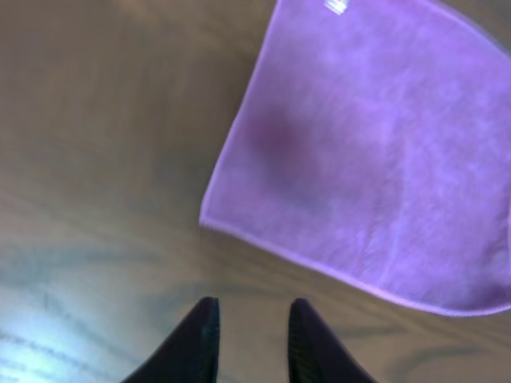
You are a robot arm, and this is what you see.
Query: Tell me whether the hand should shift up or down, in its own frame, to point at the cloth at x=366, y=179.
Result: down
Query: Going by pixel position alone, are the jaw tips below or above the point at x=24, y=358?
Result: above
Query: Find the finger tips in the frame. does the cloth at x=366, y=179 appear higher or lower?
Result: higher
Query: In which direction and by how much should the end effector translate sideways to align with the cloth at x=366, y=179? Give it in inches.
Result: right: 4.0 in
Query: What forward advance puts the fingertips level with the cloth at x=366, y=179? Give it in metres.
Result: 0.212 m
